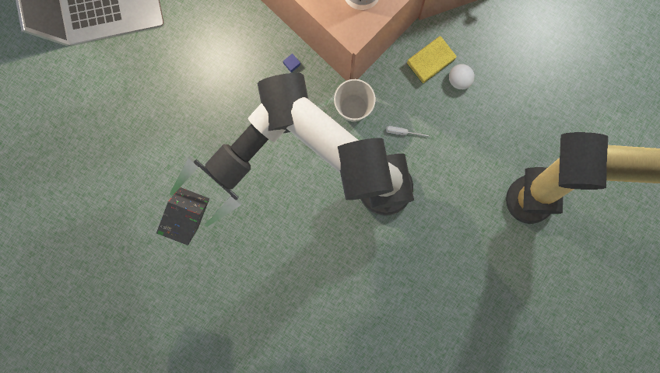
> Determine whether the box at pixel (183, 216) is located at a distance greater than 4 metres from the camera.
No.
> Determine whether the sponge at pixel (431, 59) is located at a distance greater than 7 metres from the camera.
No.
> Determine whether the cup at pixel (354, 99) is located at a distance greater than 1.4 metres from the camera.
Yes.
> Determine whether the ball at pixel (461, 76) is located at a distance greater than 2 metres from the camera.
Yes.
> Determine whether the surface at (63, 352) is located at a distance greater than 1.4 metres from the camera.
Yes.
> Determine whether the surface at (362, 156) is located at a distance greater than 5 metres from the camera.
No.
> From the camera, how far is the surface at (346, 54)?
Around 2.64 metres.
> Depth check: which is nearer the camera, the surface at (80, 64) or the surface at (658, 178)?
The surface at (658, 178).
